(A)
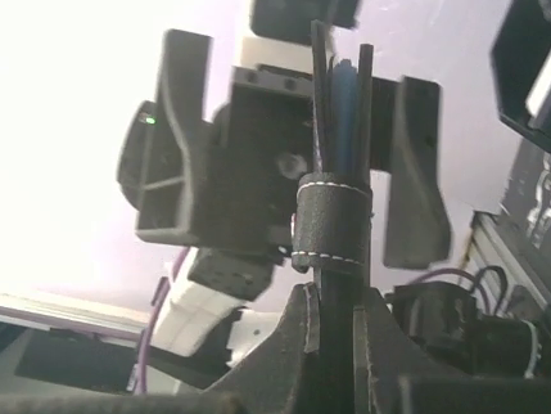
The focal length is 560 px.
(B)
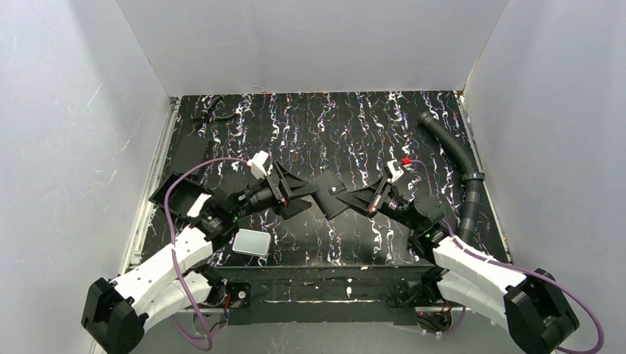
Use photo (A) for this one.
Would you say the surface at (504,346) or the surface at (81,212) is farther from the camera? The surface at (81,212).
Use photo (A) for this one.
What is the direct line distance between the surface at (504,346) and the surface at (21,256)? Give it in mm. 729 mm.
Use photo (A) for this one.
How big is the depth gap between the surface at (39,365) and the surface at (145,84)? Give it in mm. 158 mm.
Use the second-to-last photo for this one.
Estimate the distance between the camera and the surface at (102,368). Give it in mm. 926 mm.
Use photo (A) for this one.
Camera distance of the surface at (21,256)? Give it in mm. 906 mm.
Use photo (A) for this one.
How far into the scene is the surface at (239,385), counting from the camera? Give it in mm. 82 mm.
